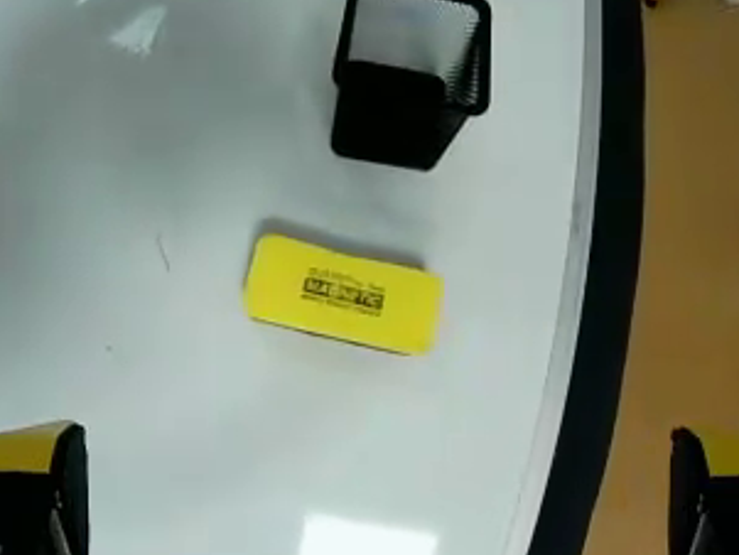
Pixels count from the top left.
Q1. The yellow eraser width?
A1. About 1.9 inches.

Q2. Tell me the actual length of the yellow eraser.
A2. Roughly 4.3 inches.

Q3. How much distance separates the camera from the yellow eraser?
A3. It's roughly 11.2 inches from the lens.

